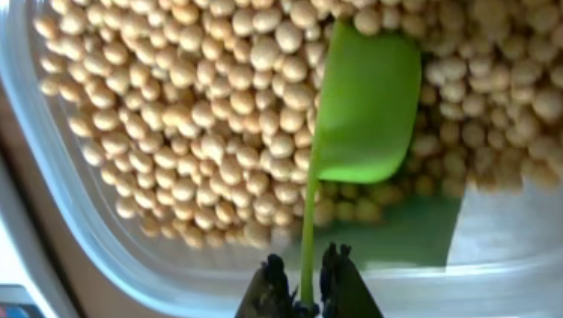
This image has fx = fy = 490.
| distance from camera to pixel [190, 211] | 14.4 cm. |
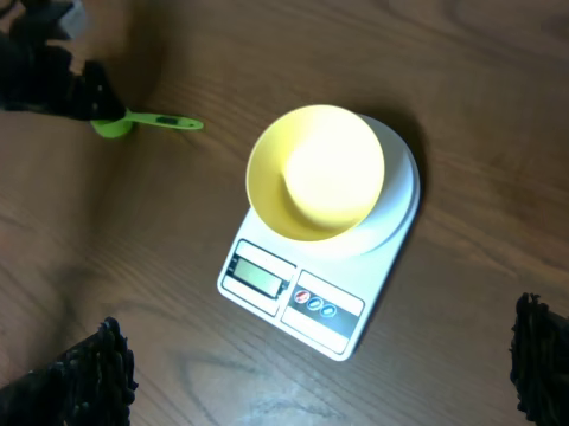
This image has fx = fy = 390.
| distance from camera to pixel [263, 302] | 38.1 cm. |
